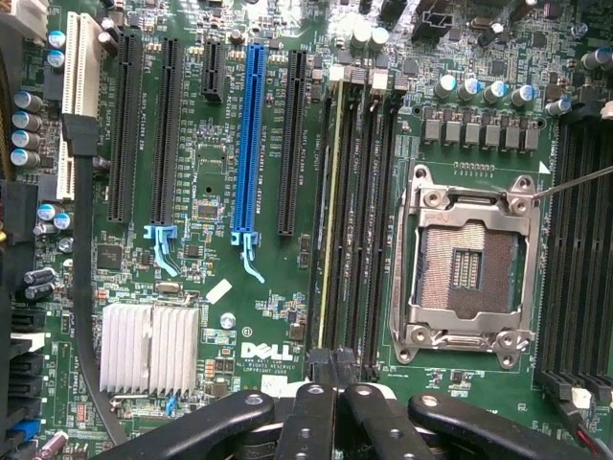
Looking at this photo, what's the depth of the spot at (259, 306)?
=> Approximately 19.4cm.
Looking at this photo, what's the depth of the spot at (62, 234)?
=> Approximately 18.8cm.
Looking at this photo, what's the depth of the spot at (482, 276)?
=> Approximately 19.6cm.
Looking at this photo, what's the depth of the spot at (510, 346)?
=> Approximately 19.4cm.
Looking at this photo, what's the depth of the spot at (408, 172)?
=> Approximately 19.4cm.
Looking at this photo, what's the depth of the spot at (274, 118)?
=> Approximately 19.1cm.
